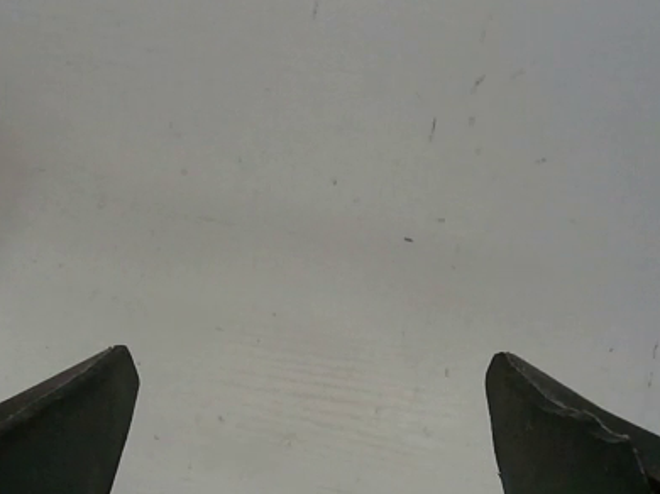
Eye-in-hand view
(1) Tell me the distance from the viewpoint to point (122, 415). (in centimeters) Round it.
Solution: 14cm
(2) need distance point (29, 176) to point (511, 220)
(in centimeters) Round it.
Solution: 26cm
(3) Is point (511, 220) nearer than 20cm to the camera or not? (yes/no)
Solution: No
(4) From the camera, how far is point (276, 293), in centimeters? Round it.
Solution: 34cm
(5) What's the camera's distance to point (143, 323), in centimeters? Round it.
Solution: 34cm
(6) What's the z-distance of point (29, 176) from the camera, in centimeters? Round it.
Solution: 36cm
